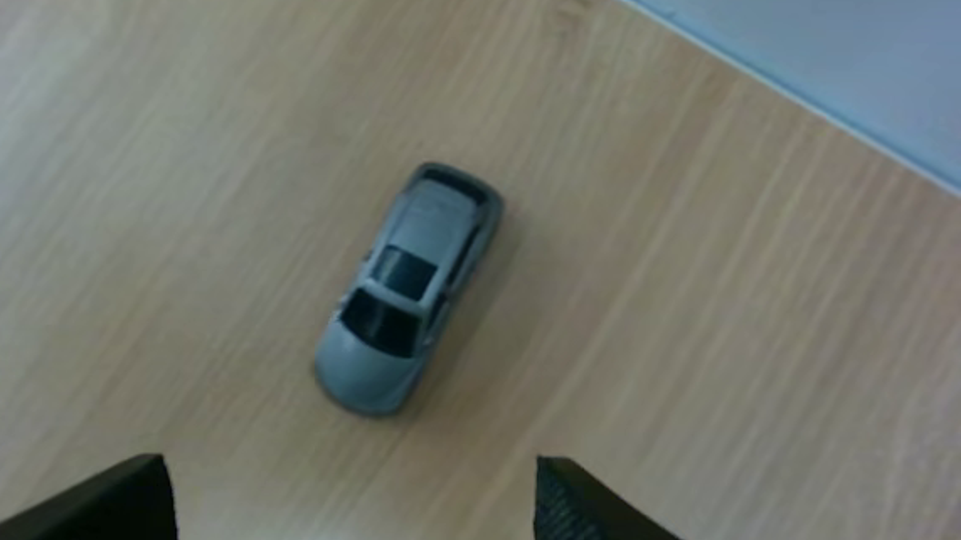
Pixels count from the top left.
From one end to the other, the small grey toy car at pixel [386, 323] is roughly 6.5cm.
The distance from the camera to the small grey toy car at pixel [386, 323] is 15.7cm.
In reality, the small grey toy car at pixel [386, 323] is 2.4cm wide.
